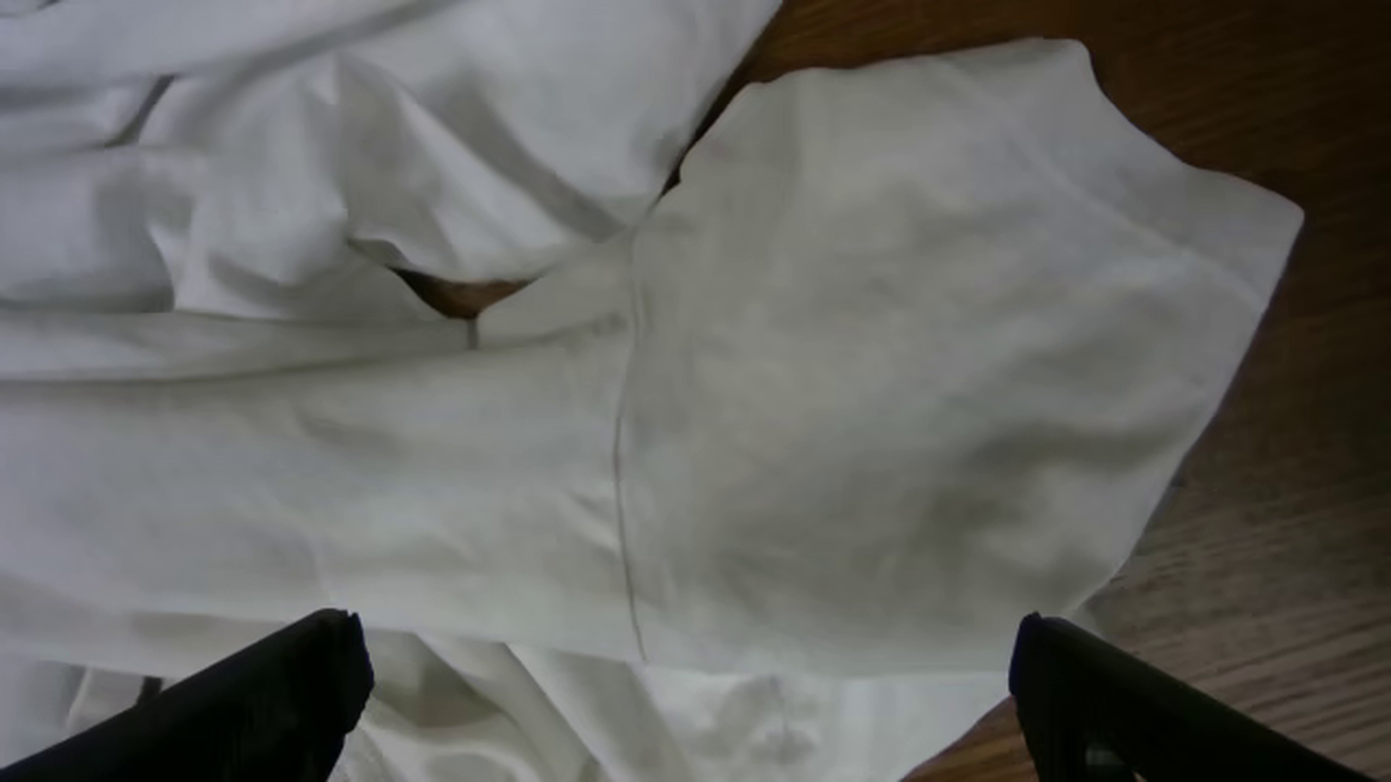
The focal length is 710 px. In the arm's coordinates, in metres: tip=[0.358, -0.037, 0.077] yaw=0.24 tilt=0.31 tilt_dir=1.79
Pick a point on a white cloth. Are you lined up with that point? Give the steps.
White cloth: at (692, 522)
Where the gripper would land: (688, 483)
Error right in the image ≈ 0.002 m
Error up in the image ≈ -0.011 m
Image right, in the arm's axes = (cos(yaw), sin(yaw)) = (cos(0.24), sin(0.24)) = (0.971, 0.238)
Image up, in the arm's axes = (-sin(yaw), cos(yaw)) = (-0.238, 0.971)
Move = error right × image right + error up × image up = 0.002 × (0.971, 0.238) + (-0.011) × (-0.238, 0.971) = (0.005, -0.010) m
Target = tip + move = (0.358, -0.037) + (0.005, -0.010) = (0.363, -0.047) m
Length of the move = √(0.005² + (-0.010)²) = 0.011 m
Lined up (within 0.02 m)? 0.011 < 0.02, so yes
